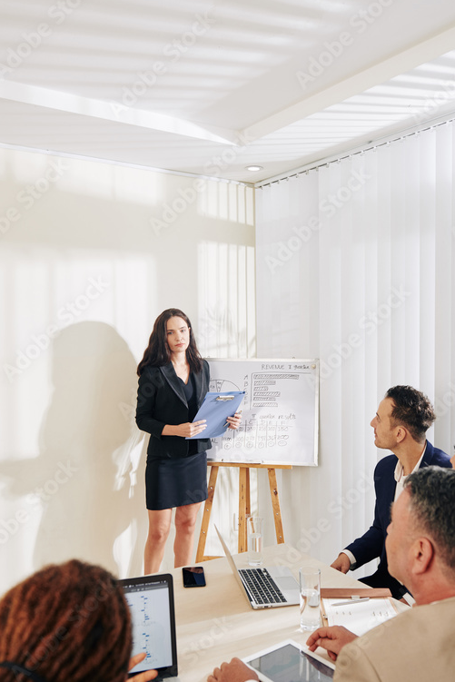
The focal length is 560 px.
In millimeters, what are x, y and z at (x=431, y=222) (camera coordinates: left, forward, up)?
(-1098, 2992, 632)

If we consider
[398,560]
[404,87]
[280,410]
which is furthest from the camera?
[280,410]

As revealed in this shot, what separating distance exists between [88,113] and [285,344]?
6.60ft

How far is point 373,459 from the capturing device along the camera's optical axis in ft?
10.9

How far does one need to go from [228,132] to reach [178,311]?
1.13m

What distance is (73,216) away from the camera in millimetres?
3544

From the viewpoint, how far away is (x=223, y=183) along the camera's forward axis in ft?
13.8

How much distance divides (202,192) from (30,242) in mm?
1297

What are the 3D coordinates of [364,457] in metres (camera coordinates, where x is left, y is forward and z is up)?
(-0.85, 3.37, -0.72)

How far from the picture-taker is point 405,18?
2.21m

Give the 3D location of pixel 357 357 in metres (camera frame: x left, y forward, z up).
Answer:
(-0.81, 3.44, -0.10)

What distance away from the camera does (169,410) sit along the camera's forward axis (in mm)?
3543

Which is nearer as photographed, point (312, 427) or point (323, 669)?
point (323, 669)

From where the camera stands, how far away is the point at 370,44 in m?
2.41

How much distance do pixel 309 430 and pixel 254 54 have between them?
221 cm

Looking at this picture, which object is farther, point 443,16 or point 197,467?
point 197,467

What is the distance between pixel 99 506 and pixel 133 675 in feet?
7.39

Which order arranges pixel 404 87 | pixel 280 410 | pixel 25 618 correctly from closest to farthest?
pixel 25 618 → pixel 404 87 → pixel 280 410

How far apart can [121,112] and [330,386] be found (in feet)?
6.68

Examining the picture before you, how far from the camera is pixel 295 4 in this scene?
2.12 meters

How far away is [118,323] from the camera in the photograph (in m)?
3.72

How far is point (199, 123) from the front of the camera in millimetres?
3287

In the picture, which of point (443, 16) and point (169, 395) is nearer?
point (443, 16)
